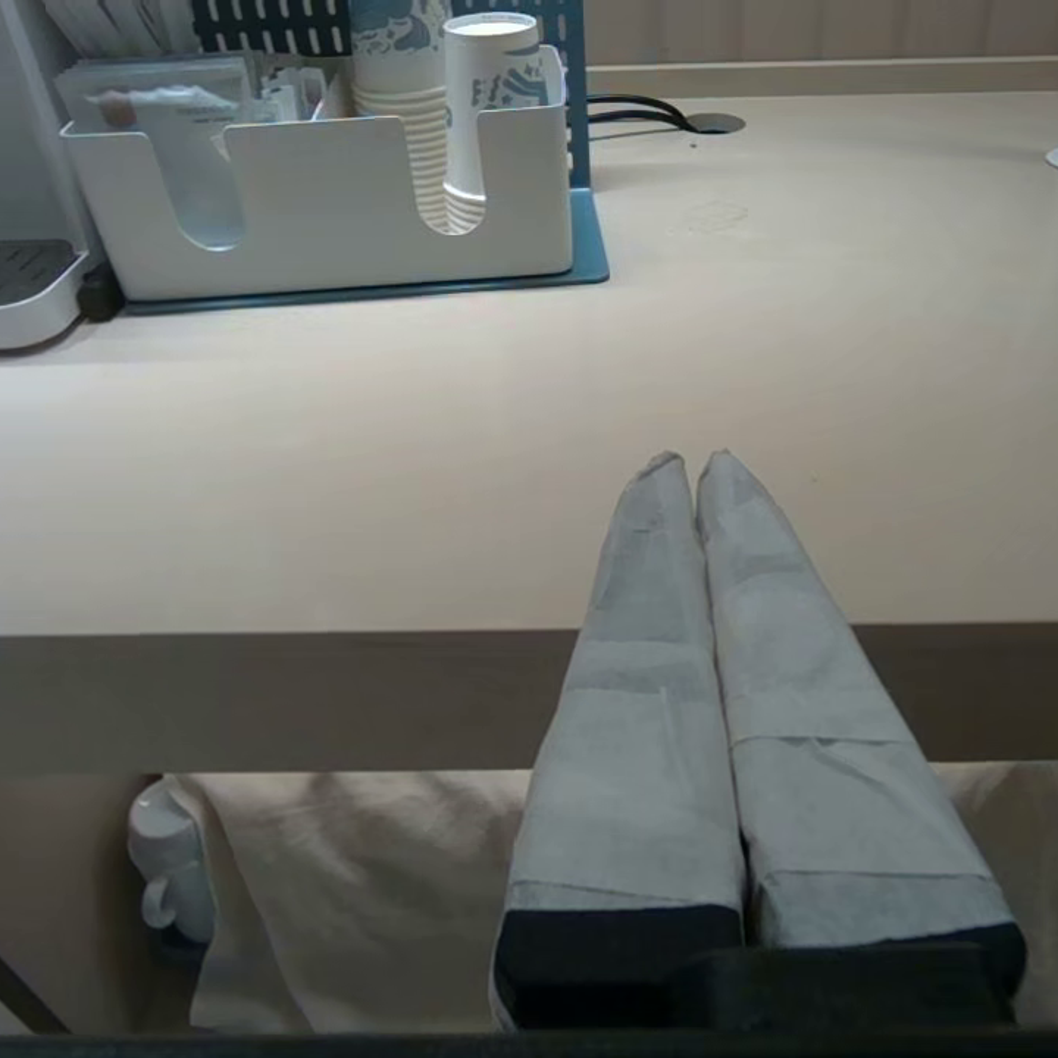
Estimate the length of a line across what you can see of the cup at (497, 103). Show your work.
Actual size ≈ 5.9 cm
Opposite edges: (449, 105), (553, 102)
Apparent size = sqrt((553 - 449)^2 + (105 - 102)^2) = 104 px
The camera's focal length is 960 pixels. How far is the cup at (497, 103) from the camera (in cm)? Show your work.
Distance = focal length * actual size / apparent size = 960 * 5.9 / 104 = 54.5 cm
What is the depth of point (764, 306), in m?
0.564
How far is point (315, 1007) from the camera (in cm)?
71.9
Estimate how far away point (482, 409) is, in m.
0.484
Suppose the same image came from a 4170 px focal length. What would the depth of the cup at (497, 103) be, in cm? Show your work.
Distance = focal length * actual size / apparent size = 4170 * 5.9 / 104 = 236.6 cm
